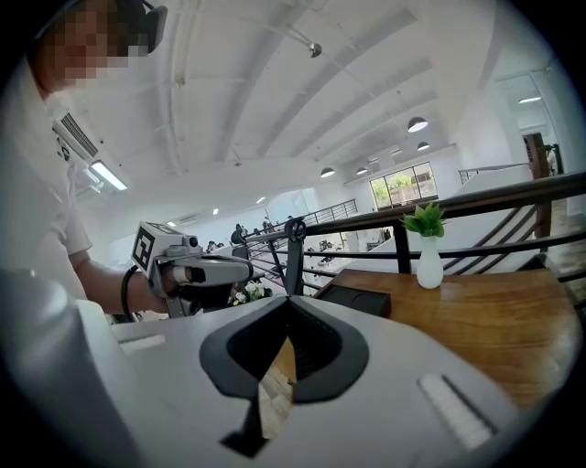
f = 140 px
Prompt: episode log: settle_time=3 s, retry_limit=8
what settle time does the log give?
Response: 3 s

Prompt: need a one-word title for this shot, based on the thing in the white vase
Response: Plant

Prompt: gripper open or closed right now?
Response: The jaws look partly open, with a gap between them.

Prompt: Please tell me whether the container located at (354, 300) or the spot at pixel (230, 141) is farther from the camera.
Response: The spot at pixel (230, 141)

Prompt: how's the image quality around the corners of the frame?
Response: The corners are black from heavy fisheye vignetting.

